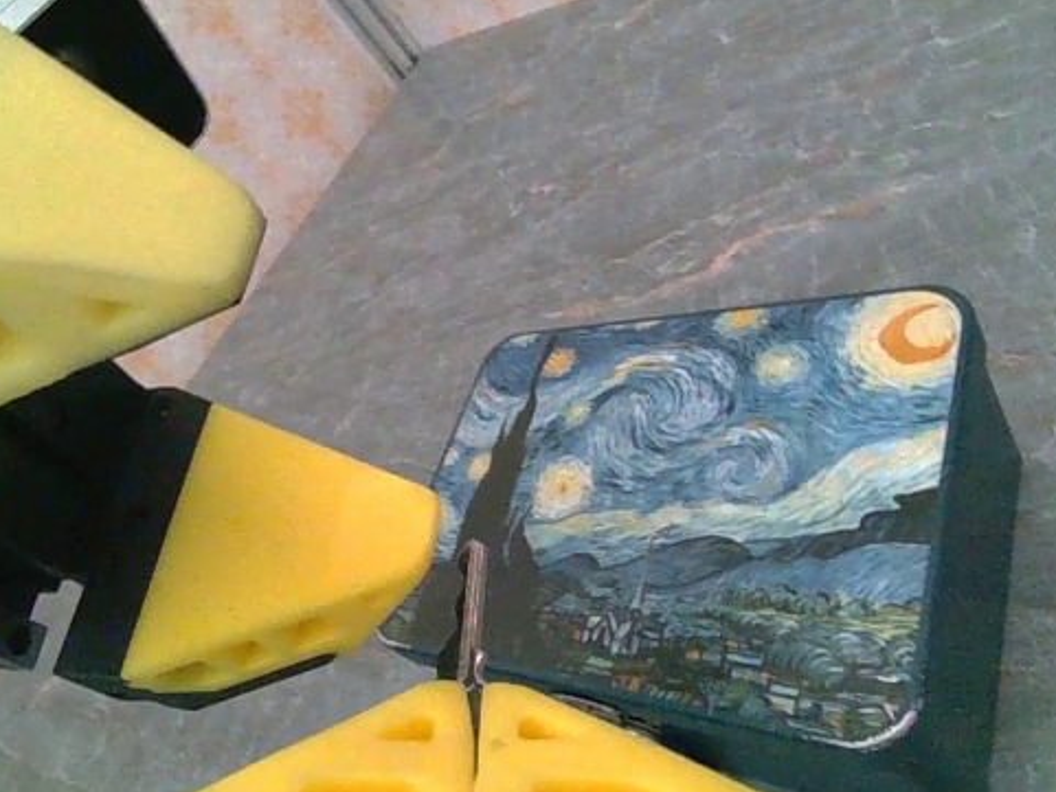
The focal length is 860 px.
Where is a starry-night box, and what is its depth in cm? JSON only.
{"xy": [745, 512], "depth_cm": 22.9}
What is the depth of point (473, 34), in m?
0.773
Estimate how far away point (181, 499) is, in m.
0.169
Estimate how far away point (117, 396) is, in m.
0.181
